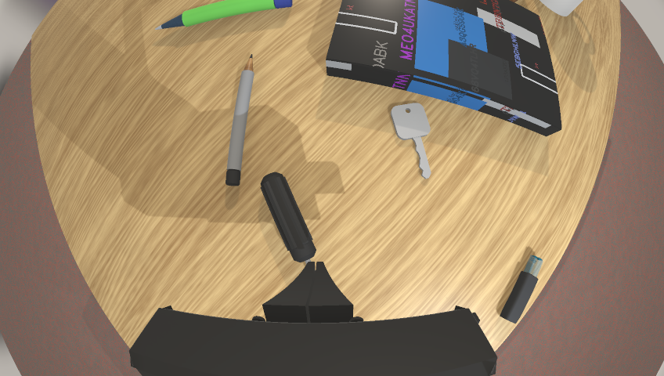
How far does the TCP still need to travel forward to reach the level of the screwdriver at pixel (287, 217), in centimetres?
2.8 cm
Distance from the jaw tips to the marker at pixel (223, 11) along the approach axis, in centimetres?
10.8 cm
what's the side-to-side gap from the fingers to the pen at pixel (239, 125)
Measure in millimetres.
left 56 mm
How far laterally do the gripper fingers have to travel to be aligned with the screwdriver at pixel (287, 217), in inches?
left 0.7 in
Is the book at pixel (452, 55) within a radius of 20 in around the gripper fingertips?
yes
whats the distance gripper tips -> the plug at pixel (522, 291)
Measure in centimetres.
16.0 cm
